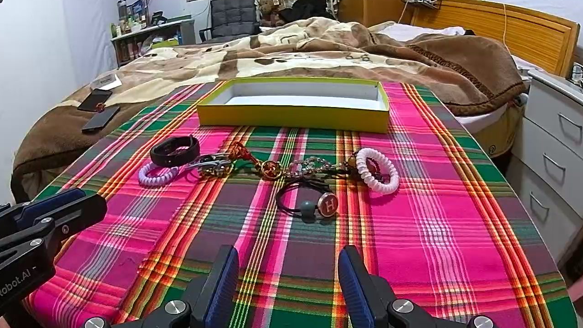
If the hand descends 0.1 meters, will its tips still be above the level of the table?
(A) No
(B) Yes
A
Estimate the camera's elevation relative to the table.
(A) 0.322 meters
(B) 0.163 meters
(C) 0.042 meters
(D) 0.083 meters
B
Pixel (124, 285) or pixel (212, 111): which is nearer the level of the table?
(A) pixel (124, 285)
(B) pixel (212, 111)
A
